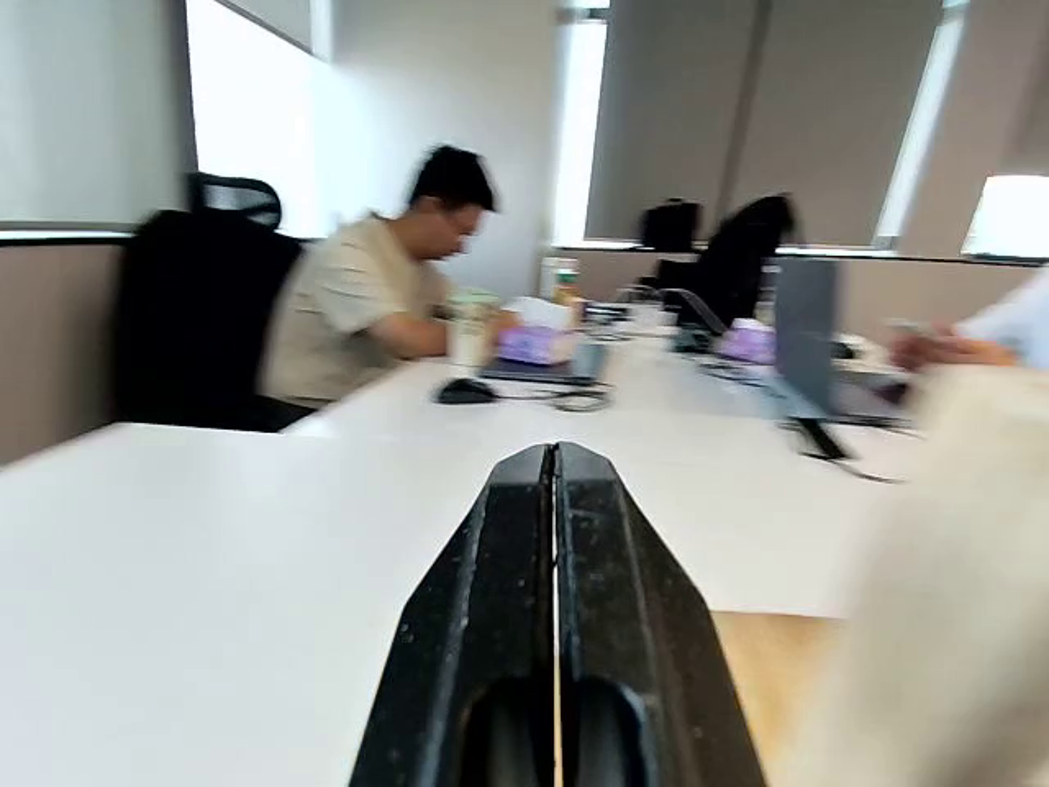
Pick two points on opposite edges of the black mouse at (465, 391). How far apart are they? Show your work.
Real size ≈ 8.7 cm
Opposite edges: (438, 391), (494, 391)
Apparent size = 494 − 438 = 56 px
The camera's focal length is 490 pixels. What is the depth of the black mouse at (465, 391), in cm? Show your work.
Distance = focal length × real size / apparent size = 490 × 8.7 / 56 = 76.1 cm
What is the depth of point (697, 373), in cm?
100.6
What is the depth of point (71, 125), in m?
1.19
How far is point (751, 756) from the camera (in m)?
0.05
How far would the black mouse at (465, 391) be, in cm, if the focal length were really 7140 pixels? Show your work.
Distance = focal length × real size / apparent size = 7140 × 8.7 / 56 = 1109.2 cm
